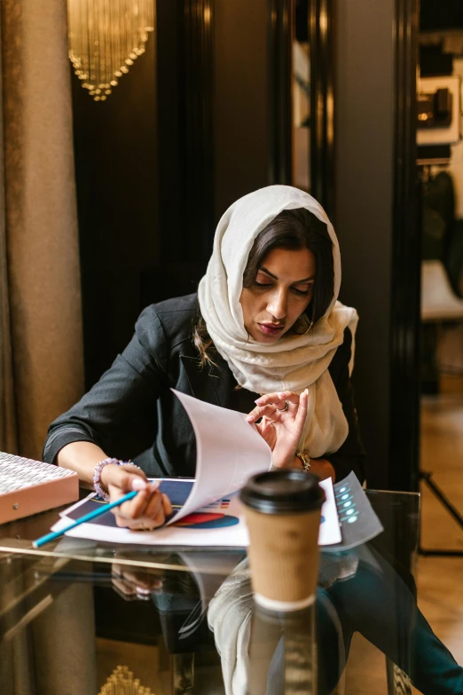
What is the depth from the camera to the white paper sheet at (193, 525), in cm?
86.4
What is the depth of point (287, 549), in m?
0.629
